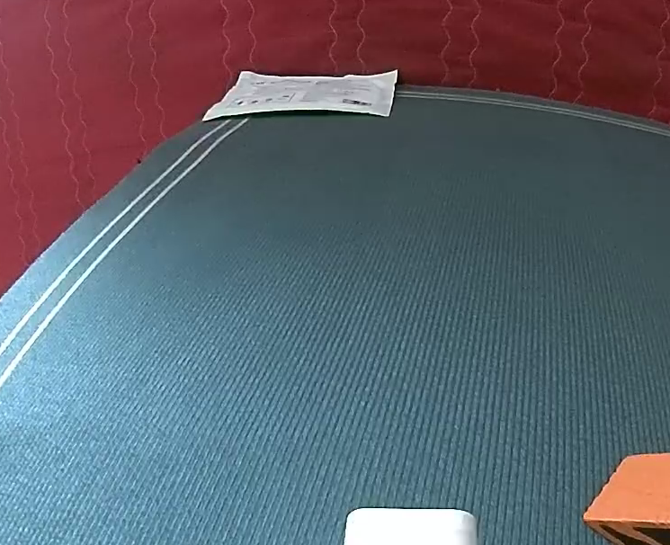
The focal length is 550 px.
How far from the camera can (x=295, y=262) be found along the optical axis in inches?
9.97

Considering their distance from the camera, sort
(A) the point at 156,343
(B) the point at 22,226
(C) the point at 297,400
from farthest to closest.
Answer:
(B) the point at 22,226
(A) the point at 156,343
(C) the point at 297,400

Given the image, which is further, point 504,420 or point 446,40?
point 446,40

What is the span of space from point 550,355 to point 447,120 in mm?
266

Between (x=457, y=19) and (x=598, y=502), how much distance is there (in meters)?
0.45

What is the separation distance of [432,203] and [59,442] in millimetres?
213

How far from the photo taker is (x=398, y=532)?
10.9 cm

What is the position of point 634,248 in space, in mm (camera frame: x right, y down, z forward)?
(150, -20, 258)

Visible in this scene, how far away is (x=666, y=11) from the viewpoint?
1.358 feet

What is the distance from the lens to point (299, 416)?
17.5 centimetres

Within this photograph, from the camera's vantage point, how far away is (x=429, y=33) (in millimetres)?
479

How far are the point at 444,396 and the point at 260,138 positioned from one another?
0.27m

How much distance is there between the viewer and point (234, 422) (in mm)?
175

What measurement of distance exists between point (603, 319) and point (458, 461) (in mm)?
99

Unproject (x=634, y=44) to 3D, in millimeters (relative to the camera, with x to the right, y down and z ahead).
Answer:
(257, -232, 438)

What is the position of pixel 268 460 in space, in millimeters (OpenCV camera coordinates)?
(-21, 55, 161)

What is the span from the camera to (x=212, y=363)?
20.0 centimetres

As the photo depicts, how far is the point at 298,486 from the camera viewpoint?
15.2 cm

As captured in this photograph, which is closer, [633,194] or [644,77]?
[633,194]

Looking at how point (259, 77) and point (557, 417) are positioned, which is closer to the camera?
point (557, 417)

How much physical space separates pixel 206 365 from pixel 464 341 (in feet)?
0.31

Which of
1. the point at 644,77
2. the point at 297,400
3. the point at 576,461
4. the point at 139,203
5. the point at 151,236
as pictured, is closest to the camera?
the point at 576,461

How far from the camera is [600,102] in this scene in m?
0.47
